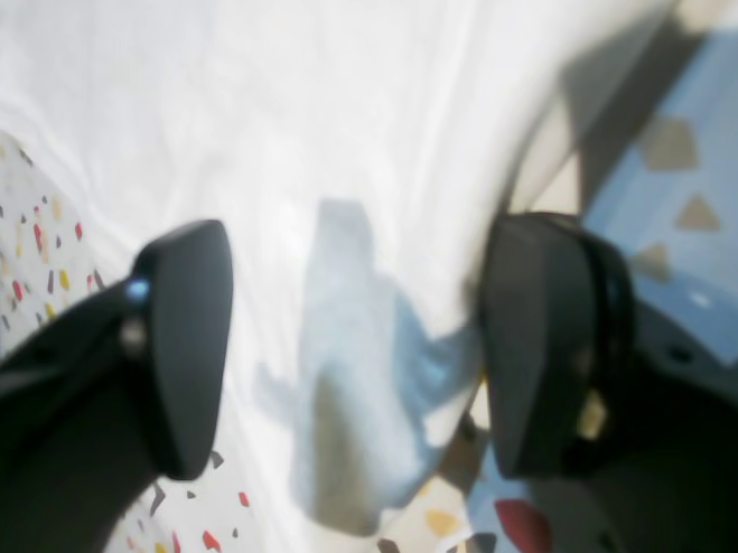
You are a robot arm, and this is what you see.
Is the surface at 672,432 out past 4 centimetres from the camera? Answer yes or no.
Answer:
Yes.
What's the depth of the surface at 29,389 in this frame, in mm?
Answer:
71 millimetres.
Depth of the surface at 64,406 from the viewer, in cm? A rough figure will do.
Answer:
7 centimetres.
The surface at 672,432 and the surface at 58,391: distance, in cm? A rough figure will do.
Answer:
7 centimetres.
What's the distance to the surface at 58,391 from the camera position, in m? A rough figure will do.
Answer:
0.07 metres.
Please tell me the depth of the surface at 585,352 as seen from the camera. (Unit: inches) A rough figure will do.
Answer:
3 inches.
